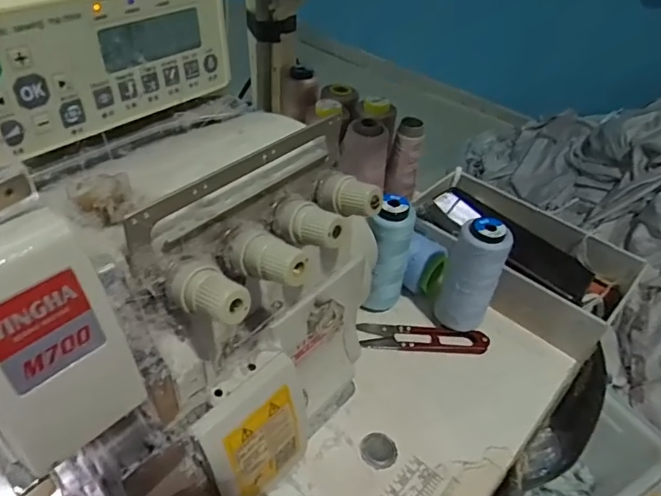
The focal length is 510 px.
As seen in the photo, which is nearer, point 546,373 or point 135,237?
point 135,237

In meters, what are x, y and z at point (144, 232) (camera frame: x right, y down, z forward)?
(-0.076, -0.006, 0.204)

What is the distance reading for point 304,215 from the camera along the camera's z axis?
248 millimetres

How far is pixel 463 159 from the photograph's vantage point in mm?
2137

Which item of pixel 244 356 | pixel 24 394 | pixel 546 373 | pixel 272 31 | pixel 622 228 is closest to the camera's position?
pixel 24 394

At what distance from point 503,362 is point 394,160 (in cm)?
22.9

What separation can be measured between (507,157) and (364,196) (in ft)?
6.09

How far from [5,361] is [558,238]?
1.666 ft

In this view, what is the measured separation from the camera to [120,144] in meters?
0.27

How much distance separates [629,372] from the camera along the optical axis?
1.36 m

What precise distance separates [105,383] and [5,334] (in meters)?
0.04

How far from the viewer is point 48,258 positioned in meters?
0.16

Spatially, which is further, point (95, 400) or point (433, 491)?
point (433, 491)

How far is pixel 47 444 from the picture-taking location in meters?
0.18

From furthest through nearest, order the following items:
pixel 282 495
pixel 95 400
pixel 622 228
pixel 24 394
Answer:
pixel 622 228
pixel 282 495
pixel 95 400
pixel 24 394

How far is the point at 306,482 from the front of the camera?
0.36 meters

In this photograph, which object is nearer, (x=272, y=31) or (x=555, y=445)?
(x=555, y=445)

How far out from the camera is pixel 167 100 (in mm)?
281

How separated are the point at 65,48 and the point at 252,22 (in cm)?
40.6

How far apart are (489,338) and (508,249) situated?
95mm

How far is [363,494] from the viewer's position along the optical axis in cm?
35.5

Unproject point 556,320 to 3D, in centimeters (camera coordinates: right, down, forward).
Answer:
(19.5, 6.3, 45.4)

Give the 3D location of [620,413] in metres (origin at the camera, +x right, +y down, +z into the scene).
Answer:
(0.501, 0.287, 0.917)
